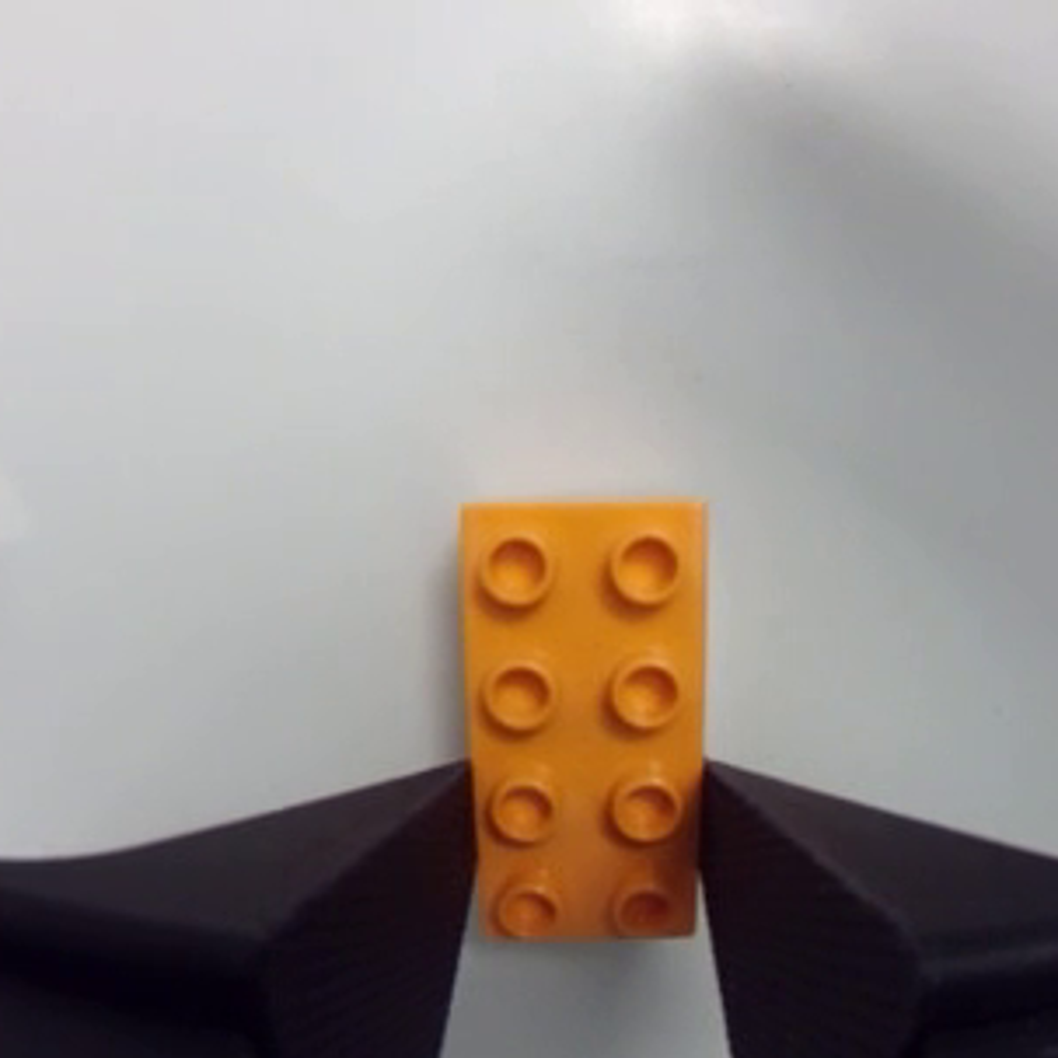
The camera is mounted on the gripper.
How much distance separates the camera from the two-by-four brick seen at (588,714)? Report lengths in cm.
10.2
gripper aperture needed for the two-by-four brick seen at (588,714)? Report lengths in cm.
3.2
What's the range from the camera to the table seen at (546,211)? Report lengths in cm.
11.3
